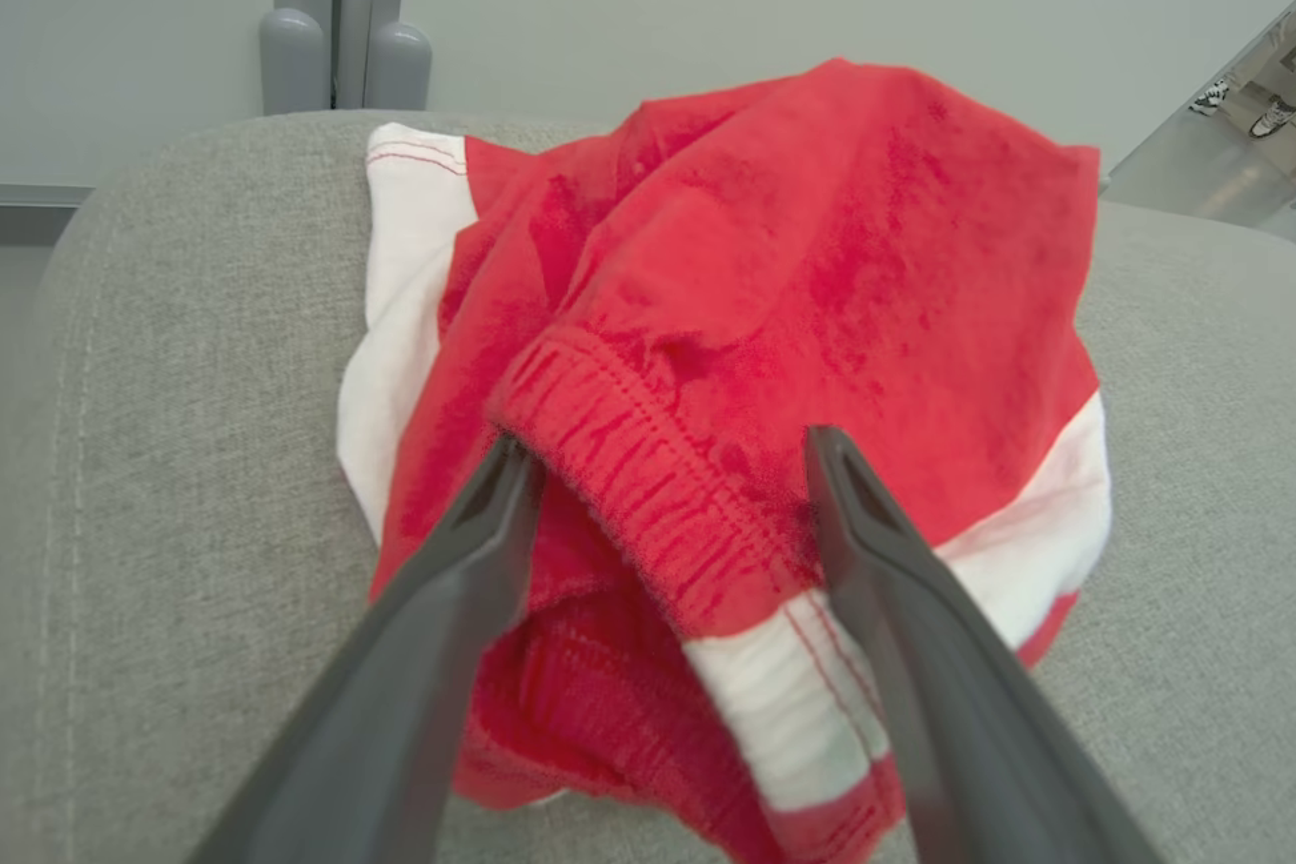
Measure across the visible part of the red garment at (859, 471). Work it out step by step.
Real span ≈ 13.9 cm
Edges: (411, 417), (1108, 501)
Span in the image = √((1108 − 411)² + (501 − 417)²) = 702 px
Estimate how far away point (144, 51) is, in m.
0.407
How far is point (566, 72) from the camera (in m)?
0.523
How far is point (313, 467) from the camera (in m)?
0.149
